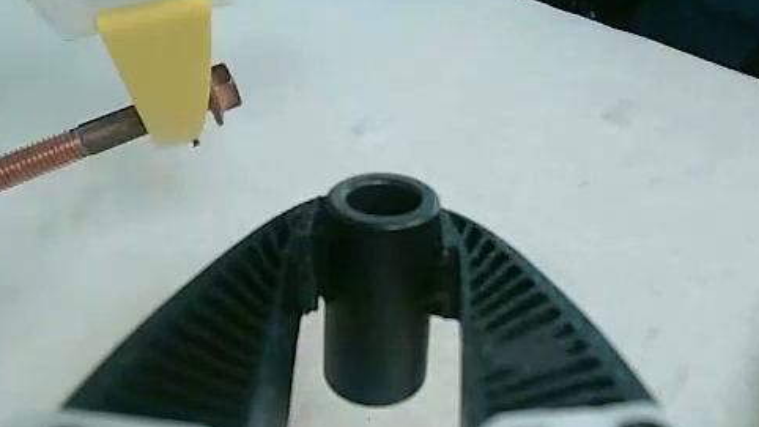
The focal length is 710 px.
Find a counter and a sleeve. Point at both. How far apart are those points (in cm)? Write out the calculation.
Counter: at (624, 125), depth ≈ 37.6 cm
Sleeve: at (381, 281), depth ≈ 12.1 cm
Difference in the image plane ≈ 12.2 cm
Depth difference = 37.6 − 12.1 = 25.5 cm
Straight-line distance = √(difference in the image plane² + depth difference²) = √(12.2² + 25.5²) = 28.3 cm
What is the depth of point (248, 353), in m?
0.092
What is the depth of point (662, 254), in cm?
29.9
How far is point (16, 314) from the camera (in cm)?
26.3
